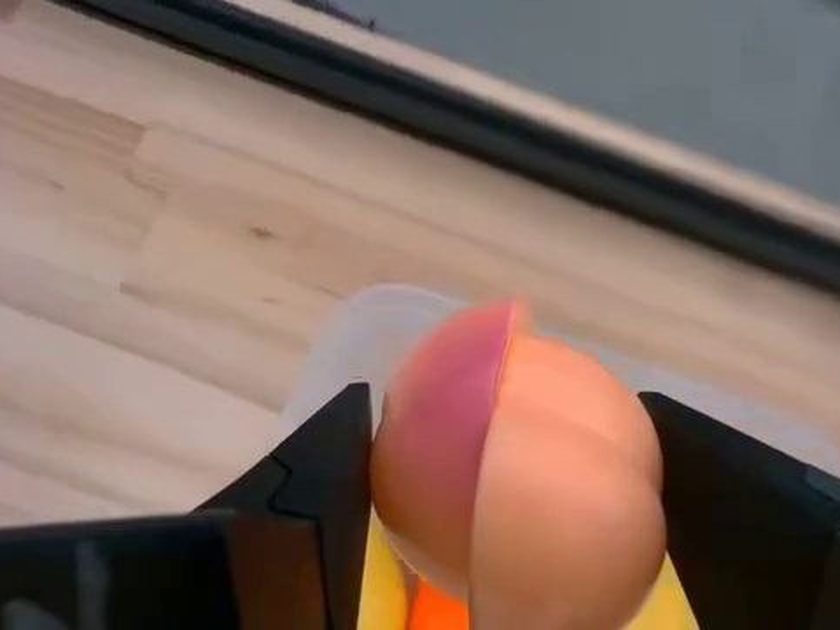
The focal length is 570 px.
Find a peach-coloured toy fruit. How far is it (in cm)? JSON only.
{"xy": [517, 457], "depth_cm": 8.0}
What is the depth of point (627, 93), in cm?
31.7
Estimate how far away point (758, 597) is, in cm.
7.5
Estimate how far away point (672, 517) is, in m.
0.097
